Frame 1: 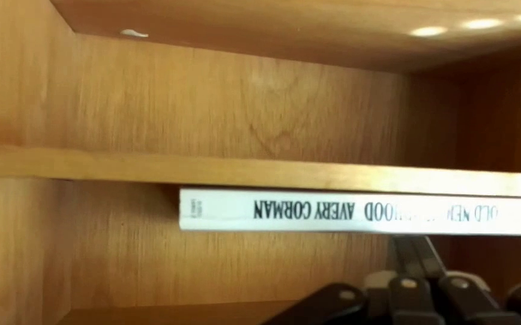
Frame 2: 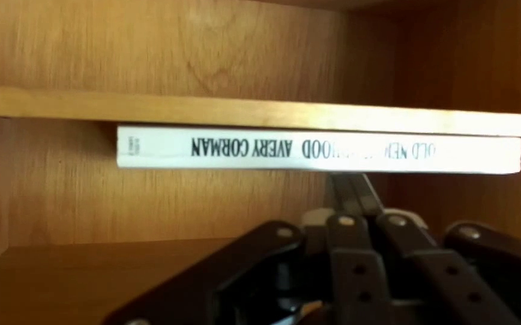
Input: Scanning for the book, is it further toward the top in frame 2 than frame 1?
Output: yes
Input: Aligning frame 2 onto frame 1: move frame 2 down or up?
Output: down
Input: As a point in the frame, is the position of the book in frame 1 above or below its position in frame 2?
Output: below
